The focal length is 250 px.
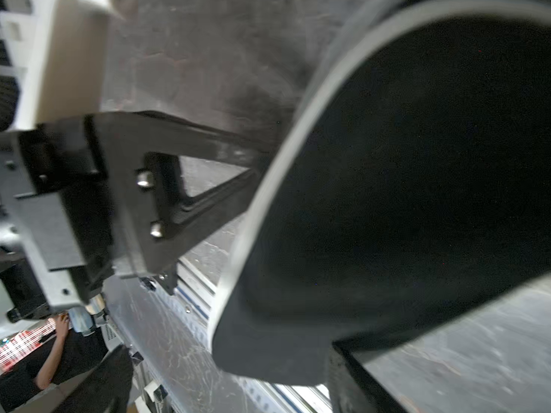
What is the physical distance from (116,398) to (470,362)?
161 mm

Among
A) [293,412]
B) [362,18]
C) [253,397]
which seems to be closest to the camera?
[362,18]

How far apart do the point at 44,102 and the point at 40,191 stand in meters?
0.037

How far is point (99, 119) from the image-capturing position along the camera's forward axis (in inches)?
3.08

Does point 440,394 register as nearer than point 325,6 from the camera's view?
No

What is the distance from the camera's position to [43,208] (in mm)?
71

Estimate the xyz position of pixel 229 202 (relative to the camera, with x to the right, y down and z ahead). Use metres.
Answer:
(-0.022, -0.002, 0.117)

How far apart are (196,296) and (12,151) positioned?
0.262 meters

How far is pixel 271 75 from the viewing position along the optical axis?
5.60 inches

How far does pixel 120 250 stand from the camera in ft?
0.313

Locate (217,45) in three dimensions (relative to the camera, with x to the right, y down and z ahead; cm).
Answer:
(-3.7, -9.3, 15.3)

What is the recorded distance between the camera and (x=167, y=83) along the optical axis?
0.190 metres

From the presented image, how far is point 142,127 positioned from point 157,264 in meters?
0.054

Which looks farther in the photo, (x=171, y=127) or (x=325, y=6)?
(x=325, y=6)

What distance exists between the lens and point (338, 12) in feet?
0.382

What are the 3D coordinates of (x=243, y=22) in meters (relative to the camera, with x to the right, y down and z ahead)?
(-0.018, -0.094, 0.139)

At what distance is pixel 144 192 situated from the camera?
9.1 cm

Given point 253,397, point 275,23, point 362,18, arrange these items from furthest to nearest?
point 253,397
point 275,23
point 362,18

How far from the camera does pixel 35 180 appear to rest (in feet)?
0.234

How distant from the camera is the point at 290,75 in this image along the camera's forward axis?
0.449ft

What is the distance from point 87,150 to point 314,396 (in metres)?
0.249

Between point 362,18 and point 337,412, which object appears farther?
point 362,18

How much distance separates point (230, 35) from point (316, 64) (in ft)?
0.187
